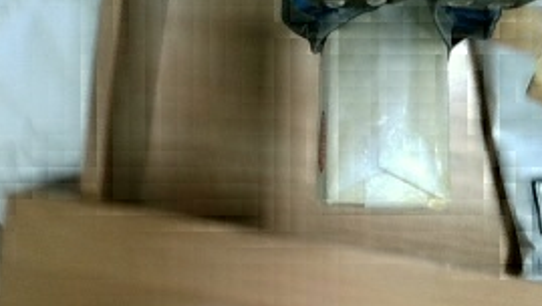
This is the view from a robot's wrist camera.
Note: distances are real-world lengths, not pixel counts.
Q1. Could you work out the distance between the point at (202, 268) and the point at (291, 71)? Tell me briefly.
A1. About 13.2 centimetres apart.

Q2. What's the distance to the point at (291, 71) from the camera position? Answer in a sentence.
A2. It's about 32.6 centimetres away.

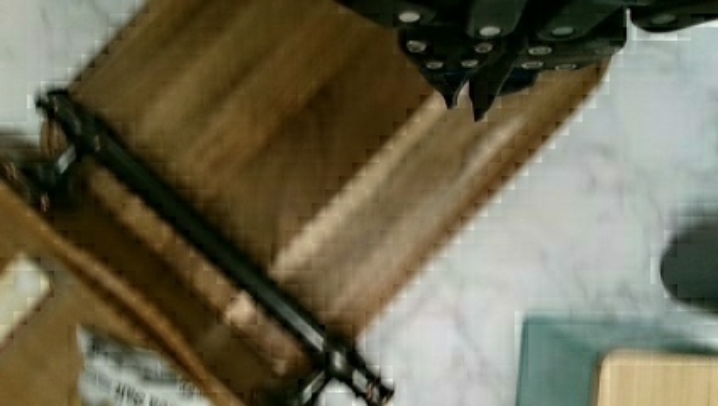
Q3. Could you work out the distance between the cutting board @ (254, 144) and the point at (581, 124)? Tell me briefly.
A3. About 26.1 centimetres apart.

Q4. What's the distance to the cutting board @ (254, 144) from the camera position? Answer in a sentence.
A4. It's about 41.4 centimetres away.

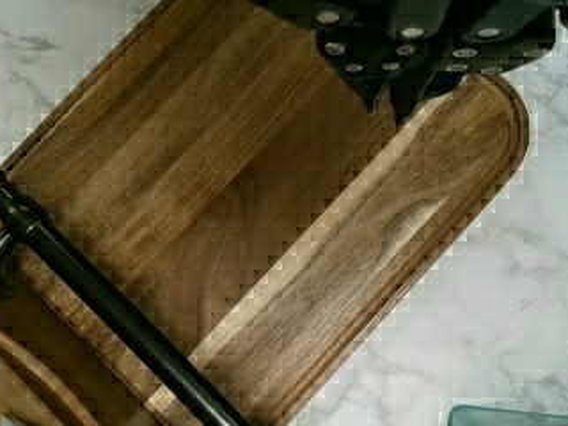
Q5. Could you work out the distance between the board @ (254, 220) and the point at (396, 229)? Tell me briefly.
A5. About 11.4 centimetres apart.

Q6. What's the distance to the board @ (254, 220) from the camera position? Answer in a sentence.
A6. It's about 44.3 centimetres away.

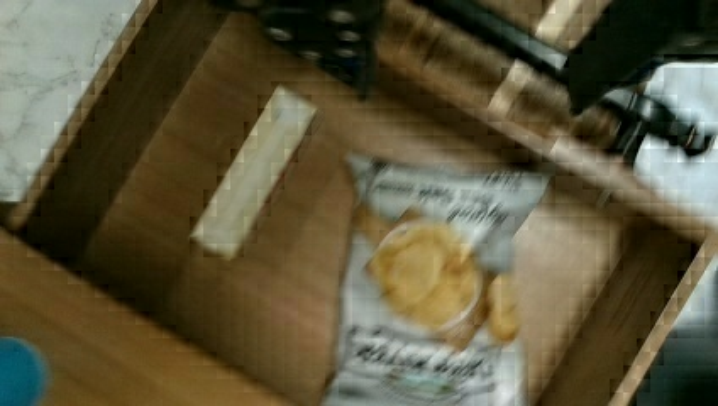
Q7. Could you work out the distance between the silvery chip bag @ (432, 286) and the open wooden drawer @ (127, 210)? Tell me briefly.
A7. About 22.6 centimetres apart.

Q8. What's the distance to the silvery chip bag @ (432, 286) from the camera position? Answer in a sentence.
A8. It's about 32.3 centimetres away.

